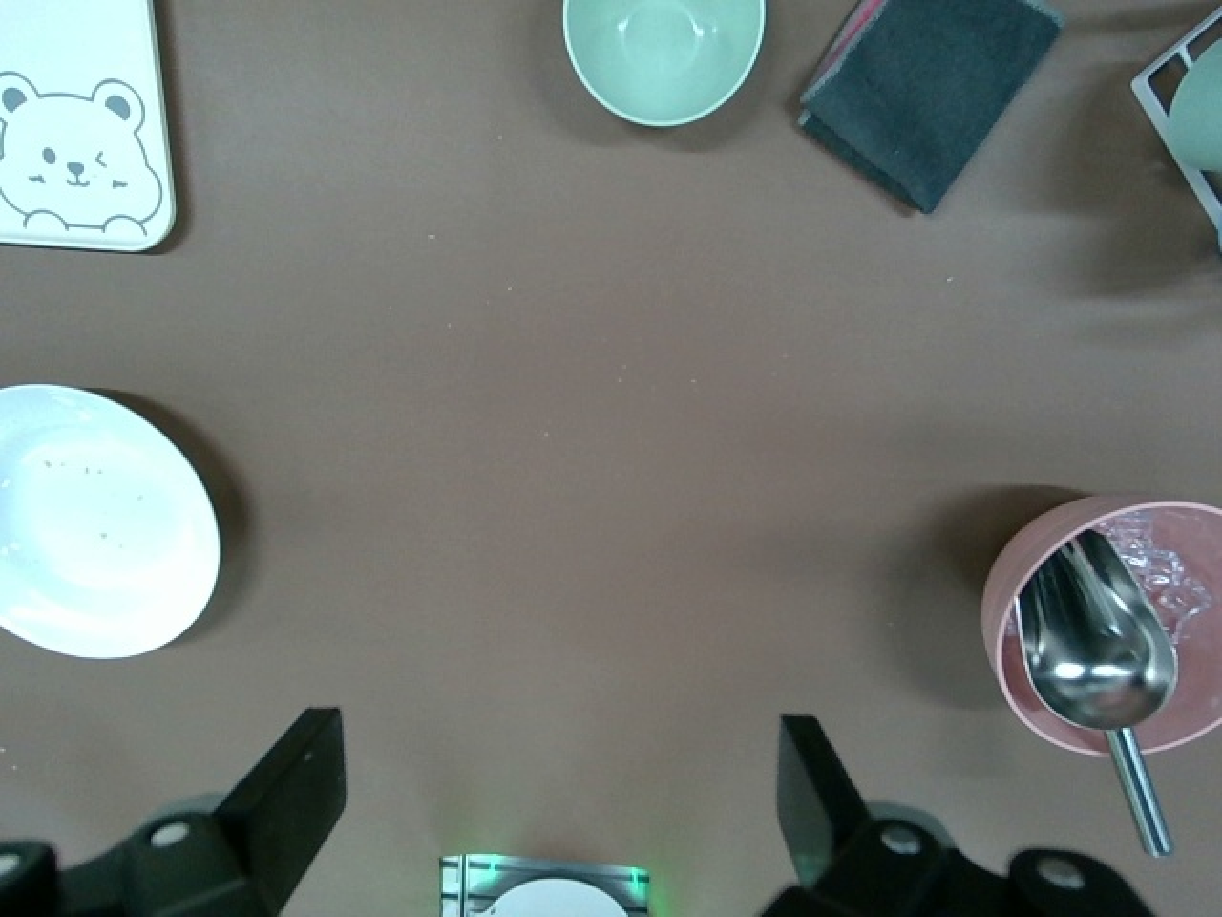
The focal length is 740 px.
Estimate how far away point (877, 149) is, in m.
0.490
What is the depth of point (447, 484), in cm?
58.3
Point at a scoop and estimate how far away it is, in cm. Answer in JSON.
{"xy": [1091, 669], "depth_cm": 54.1}
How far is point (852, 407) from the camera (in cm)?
56.0
